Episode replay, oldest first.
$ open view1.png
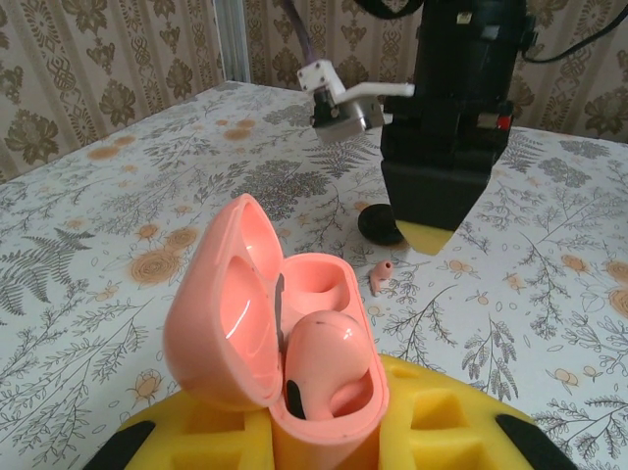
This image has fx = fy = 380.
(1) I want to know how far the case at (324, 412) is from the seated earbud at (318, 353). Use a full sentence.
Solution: The distance of the case at (324, 412) from the seated earbud at (318, 353) is about 1 centimeter.
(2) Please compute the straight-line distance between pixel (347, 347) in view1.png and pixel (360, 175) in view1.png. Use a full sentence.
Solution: Measured in 3D, the distance from pixel (347, 347) in view1.png to pixel (360, 175) in view1.png is 42 centimeters.
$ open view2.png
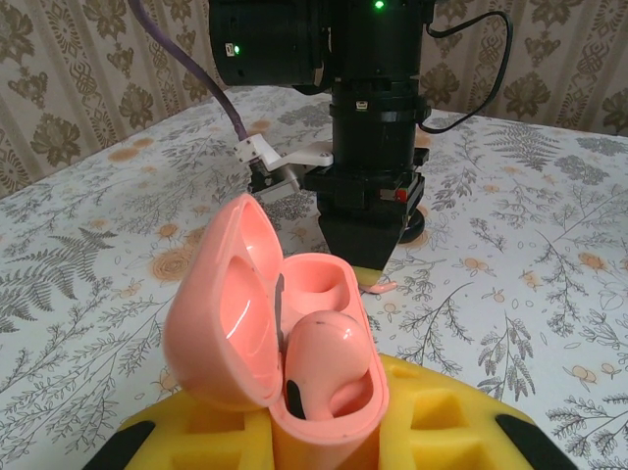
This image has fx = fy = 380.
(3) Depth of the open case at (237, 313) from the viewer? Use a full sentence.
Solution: Measured from the camera, the open case at (237, 313) is 6 centimeters away.
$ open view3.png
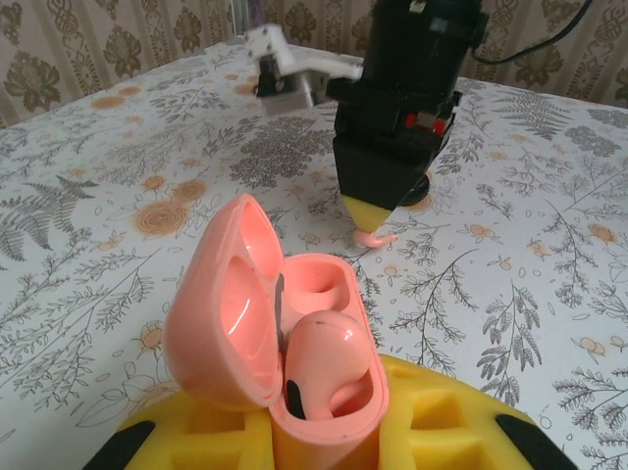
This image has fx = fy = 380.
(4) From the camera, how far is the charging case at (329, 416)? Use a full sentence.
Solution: Seen from the camera, the charging case at (329, 416) lies at a depth of 6 centimeters.
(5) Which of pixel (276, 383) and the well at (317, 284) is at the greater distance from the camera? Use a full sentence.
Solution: Between pixel (276, 383) and the well at (317, 284), the greater distance from the camera belongs to the well at (317, 284).
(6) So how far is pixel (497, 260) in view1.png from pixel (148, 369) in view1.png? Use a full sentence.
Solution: The distance of pixel (497, 260) in view1.png from pixel (148, 369) in view1.png is about 30 centimeters.
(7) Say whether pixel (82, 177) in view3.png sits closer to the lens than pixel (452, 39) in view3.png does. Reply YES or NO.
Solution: NO
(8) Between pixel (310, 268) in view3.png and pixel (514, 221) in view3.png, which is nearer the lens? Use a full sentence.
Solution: Pixel (514, 221) in view3.png and pixel (310, 268) in view3.png differ in depth, and the closer of them is pixel (310, 268) in view3.png.
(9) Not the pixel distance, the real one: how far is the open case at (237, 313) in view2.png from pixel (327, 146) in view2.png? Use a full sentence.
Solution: The open case at (237, 313) in view2.png and pixel (327, 146) in view2.png are 24 centimeters apart.
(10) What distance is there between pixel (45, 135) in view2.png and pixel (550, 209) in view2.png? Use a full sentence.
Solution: Pixel (45, 135) in view2.png and pixel (550, 209) in view2.png are 63 centimeters apart.
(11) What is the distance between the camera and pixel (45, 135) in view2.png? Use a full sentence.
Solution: Measured from the camera, pixel (45, 135) in view2.png is 51 centimeters away.
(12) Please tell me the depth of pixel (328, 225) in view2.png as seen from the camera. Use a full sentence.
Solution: The range from the camera to pixel (328, 225) in view2.png is 27 centimeters.
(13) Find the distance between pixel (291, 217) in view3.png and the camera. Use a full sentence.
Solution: Pixel (291, 217) in view3.png lies at roughly 33 centimeters from the camera.
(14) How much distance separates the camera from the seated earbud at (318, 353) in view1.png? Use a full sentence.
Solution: The distance from the camera to the seated earbud at (318, 353) in view1.png is 6 centimeters.
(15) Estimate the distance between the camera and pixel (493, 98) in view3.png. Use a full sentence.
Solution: The scene depth at pixel (493, 98) in view3.png is 53 centimeters.
